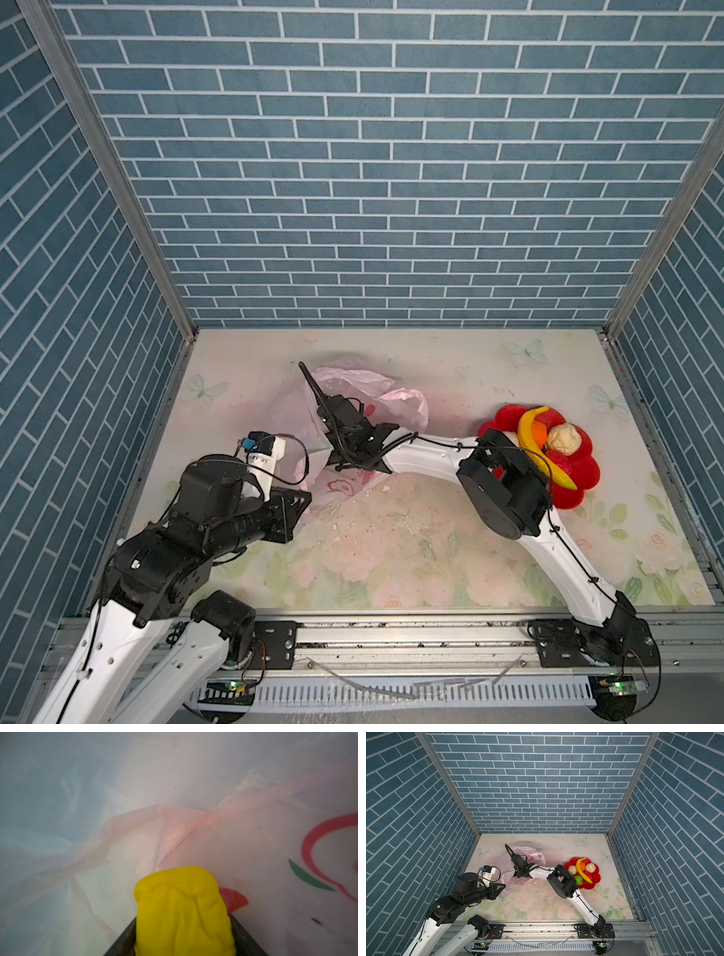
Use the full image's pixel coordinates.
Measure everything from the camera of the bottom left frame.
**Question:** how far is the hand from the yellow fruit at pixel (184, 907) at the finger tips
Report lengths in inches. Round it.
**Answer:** 1

